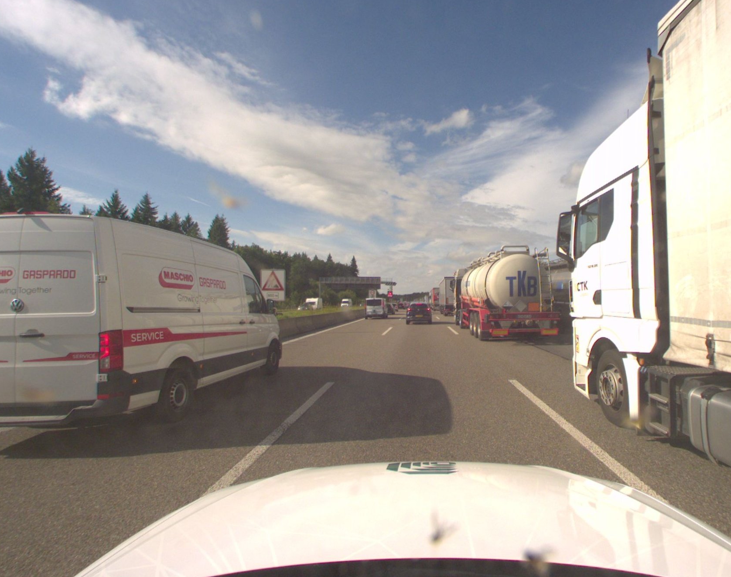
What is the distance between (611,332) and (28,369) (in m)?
6.00

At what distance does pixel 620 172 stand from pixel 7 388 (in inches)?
258

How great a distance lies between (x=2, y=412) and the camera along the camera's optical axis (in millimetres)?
4204

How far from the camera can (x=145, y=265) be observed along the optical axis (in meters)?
5.44

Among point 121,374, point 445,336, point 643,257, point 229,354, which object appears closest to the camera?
point 643,257

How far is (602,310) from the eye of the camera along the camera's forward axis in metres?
5.06

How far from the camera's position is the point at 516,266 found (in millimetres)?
14094

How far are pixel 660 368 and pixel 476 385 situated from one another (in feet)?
12.3

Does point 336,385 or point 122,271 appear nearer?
point 122,271

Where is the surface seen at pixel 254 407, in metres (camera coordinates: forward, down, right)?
(6.54, 1.76, -1.61)

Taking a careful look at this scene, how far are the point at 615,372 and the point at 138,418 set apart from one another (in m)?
5.59

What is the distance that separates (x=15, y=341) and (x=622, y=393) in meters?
6.17

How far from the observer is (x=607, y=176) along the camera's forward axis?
497 centimetres

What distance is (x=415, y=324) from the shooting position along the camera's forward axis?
92.2ft

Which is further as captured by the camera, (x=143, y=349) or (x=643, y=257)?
(x=143, y=349)

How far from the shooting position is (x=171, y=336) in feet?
18.7

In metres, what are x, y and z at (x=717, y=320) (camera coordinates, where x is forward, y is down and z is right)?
(2.96, 0.24, 2.73)

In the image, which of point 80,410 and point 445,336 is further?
point 445,336

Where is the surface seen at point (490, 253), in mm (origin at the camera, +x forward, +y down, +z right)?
(17980, -1497, 5557)

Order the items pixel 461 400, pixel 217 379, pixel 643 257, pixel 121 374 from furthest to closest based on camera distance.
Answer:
pixel 217 379, pixel 461 400, pixel 121 374, pixel 643 257

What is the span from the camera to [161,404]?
552cm

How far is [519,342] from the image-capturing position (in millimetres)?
14627

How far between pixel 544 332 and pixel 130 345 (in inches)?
481
